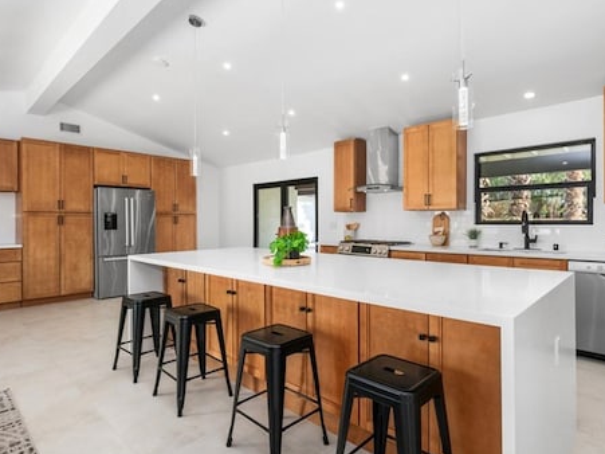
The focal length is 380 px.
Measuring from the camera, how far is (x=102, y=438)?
213 centimetres

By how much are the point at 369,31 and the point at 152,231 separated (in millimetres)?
4796

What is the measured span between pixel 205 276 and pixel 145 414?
3.50 feet

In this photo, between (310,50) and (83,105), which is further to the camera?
(83,105)

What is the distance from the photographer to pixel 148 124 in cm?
653

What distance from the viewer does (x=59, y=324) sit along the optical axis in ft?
14.7

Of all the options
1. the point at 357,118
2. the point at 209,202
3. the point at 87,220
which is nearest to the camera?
the point at 357,118

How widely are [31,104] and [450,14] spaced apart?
218 inches

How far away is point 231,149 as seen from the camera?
23.3ft

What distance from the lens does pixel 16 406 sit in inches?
97.8

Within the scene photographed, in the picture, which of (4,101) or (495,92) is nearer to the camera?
(495,92)

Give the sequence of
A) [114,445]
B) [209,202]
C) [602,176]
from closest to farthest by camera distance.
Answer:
[114,445], [602,176], [209,202]

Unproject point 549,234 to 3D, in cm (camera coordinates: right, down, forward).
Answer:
(266, 9, 411)

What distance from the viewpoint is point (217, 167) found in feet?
26.9

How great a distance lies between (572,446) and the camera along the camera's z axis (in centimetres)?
201

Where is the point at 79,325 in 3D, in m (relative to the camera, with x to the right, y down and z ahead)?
(-2.61, 1.16, 4.41)

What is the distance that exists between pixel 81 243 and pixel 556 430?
6.27m

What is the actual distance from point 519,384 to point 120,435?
2.11 m

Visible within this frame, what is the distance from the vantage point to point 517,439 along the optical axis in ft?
3.95

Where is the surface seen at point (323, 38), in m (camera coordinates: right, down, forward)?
(0.20, -1.78, 3.66)

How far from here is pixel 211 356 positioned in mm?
3025

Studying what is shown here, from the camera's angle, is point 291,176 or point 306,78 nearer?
point 306,78

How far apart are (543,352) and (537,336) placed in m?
0.14
